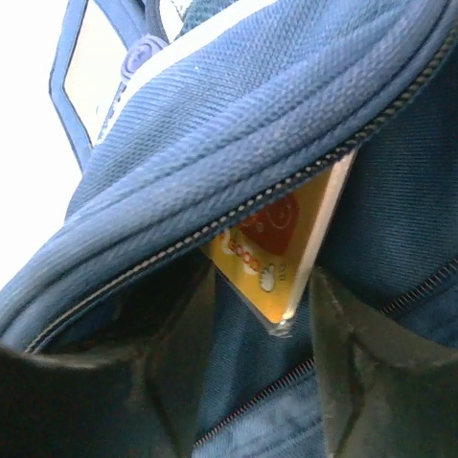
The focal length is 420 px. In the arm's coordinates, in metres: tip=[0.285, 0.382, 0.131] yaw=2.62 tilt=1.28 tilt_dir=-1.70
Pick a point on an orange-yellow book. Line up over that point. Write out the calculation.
Orange-yellow book: at (276, 247)
Where the gripper would land: (259, 276)
Offset right in the picture ≈ 0.025 m
Offset up in the picture ≈ 0.005 m
Picture right, in the arm's axes = (cos(yaw), sin(yaw)) = (cos(2.62), sin(2.62)) = (-0.867, 0.498)
Picture up, in the arm's axes = (-sin(yaw), cos(yaw)) = (-0.498, -0.867)
Move = offset right × picture right + offset up × picture up = 0.025 × (-0.867, 0.498) + 0.005 × (-0.498, -0.867) = (-0.024, 0.008) m
Goal = tip + move = (0.285, 0.382) + (-0.024, 0.008) = (0.261, 0.390) m
Length of the move = √((-0.024)² + 0.008²) = 0.025 m
Lined up before the move (within 0.02 m)? 0.025 ≥ 0.02, so no
